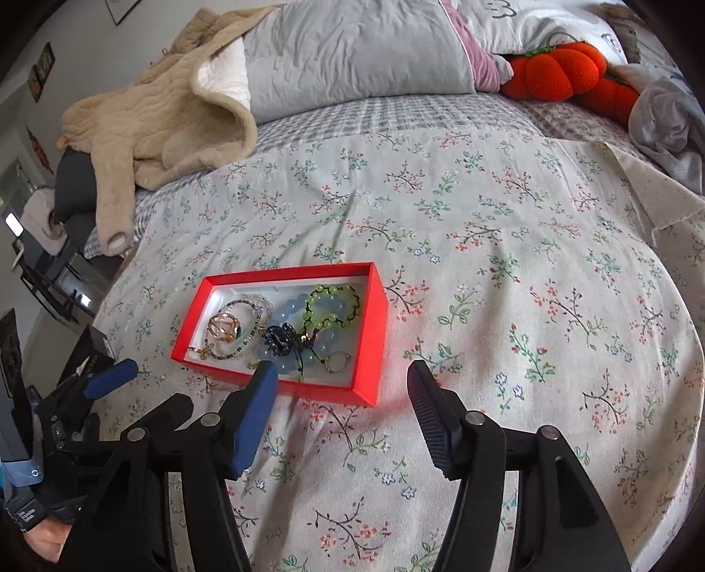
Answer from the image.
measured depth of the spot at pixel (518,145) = 29.0 centimeters
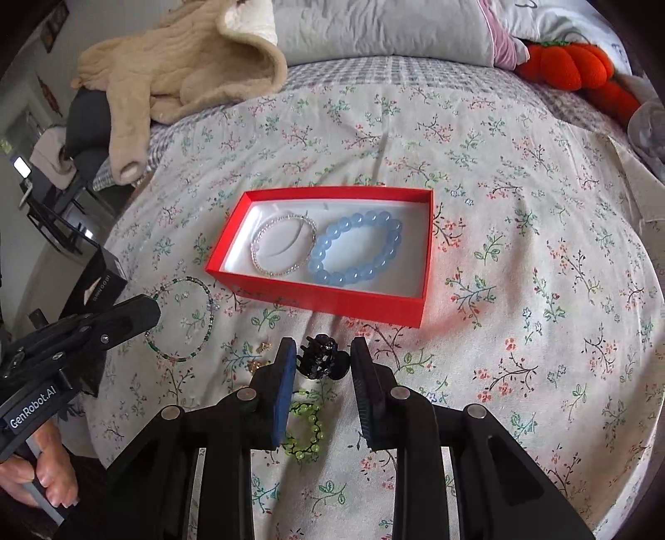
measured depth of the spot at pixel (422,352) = 17.3 centimeters
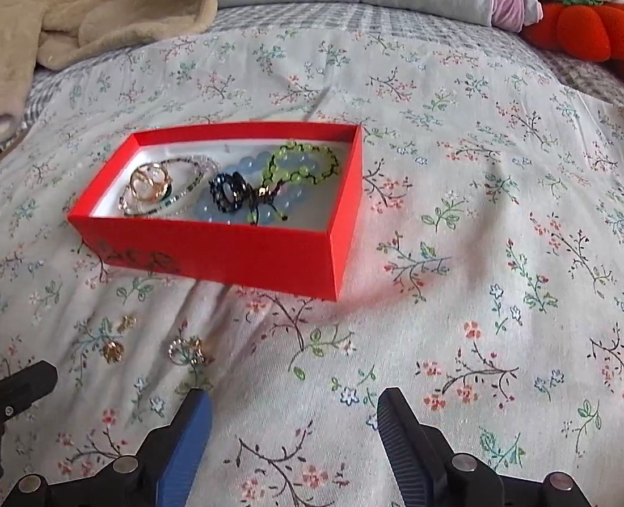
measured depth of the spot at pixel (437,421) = 14.7 centimeters
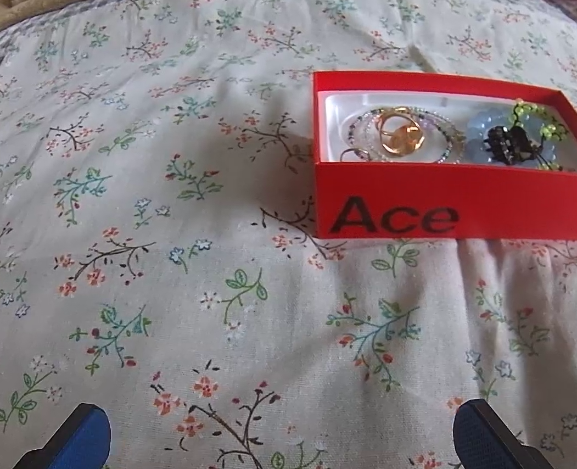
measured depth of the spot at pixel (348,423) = 16.0 centimeters
